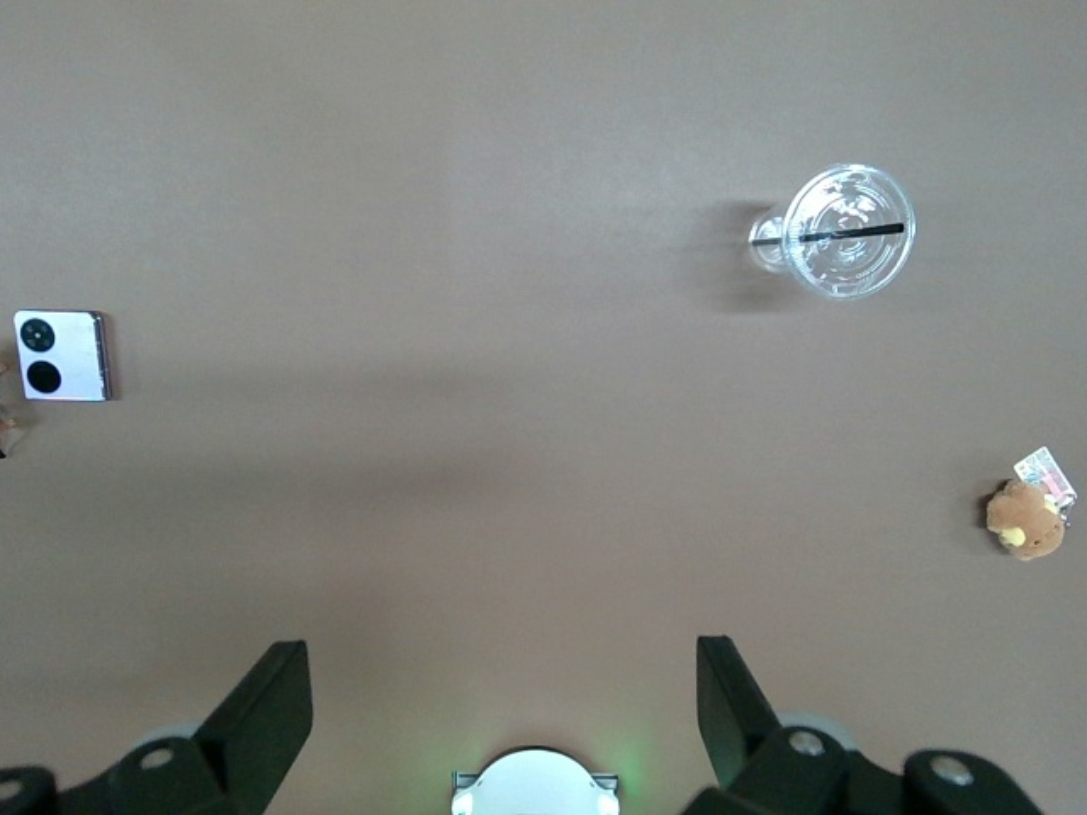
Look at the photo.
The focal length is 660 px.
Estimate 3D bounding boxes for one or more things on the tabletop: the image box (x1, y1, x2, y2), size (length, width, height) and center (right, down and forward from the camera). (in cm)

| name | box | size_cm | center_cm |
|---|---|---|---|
| clear glass cup | [749, 165, 915, 301] | [9.4, 7.9, 17.5] | [22.2, -13.8, 52.9] |

